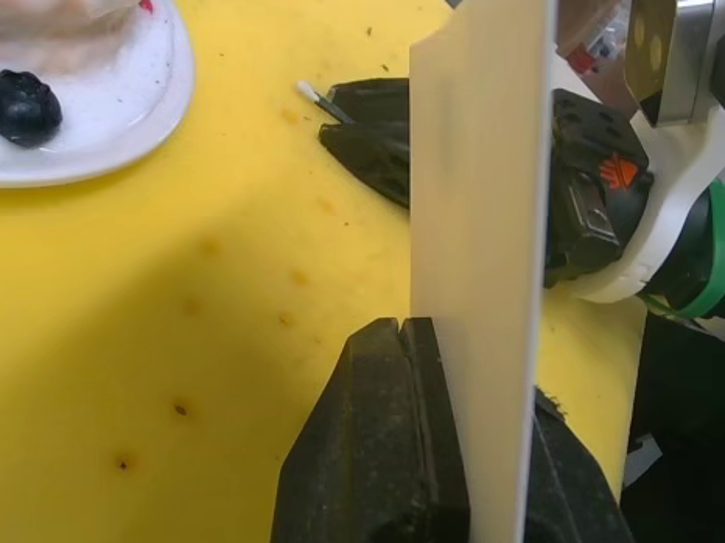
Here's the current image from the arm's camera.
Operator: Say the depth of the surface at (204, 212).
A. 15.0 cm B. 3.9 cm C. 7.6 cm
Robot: A. 15.0 cm
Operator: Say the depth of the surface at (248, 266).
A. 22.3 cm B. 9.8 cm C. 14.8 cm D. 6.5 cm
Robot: C. 14.8 cm
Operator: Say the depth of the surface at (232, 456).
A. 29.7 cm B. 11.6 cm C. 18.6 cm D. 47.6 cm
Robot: B. 11.6 cm
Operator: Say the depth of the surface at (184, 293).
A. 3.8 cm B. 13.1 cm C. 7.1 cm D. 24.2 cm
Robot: B. 13.1 cm
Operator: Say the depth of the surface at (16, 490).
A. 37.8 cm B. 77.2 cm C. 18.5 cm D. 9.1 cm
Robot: D. 9.1 cm
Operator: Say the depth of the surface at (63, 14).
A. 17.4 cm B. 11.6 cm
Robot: B. 11.6 cm
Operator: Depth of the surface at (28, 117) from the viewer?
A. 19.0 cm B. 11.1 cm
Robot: B. 11.1 cm
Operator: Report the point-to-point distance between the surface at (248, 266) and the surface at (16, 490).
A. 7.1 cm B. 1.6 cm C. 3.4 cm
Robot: A. 7.1 cm
